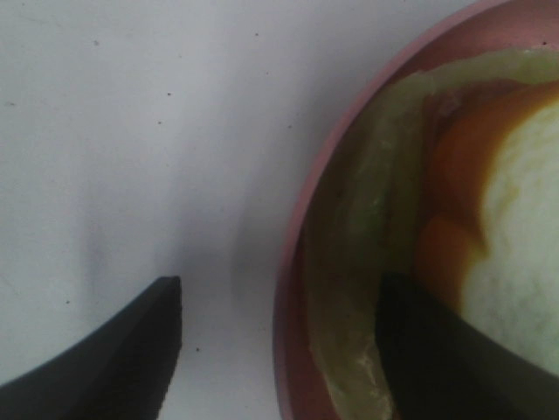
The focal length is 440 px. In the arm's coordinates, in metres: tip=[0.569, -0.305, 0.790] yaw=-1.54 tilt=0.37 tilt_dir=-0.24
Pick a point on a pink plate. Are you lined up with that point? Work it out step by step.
Pink plate: pixel (293, 289)
Where the gripper would land: (266, 279)
Error right in the image ~ 0.006 m
Error up in the image ~ 0.002 m
Image right, in the arm's axes = (cos(yaw), sin(yaw)) = (cos(-1.54), sin(-1.54)) = (0.031, -1.000)
Image up, in the arm's axes = (-sin(yaw), cos(yaw)) = (1.000, 0.031)
Move = error right * image right + error up * image up = 0.006 * (0.031, -1.000) + 0.002 * (1.000, 0.031) = (0.002, -0.006) m
Target = tip + move = (0.569, -0.305) + (0.002, -0.006) = (0.571, -0.311) m
Distance to move = sqrt(0.002**2 + (-0.006)**2) = 0.006 m
Lined up (within 0.02 m)? 0.006 < 0.02, so yes
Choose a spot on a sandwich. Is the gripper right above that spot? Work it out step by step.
Sandwich: pixel (524, 262)
Where the gripper would land: (266, 279)
Error right in the image ~ 0.057 m
Error up in the image ~ 0.015 m
Image right, in the arm's axes = (cos(yaw), sin(yaw)) = (cos(-1.54), sin(-1.54)) = (0.031, -1.000)
Image up, in the arm's axes = (-sin(yaw), cos(yaw)) = (1.000, 0.031)
Move = error right * image right + error up * image up = 0.057 * (0.031, -1.000) + 0.015 * (1.000, 0.031) = (0.017, -0.057) m
Target = tip + move = (0.569, -0.305) + (0.017, -0.057) = (0.586, -0.362) m
Distance to move = sqrt(0.017**2 + (-0.057)**2) = 0.059 m
Lined up (within 0.02 m)? 0.059 >= 0.02, so no
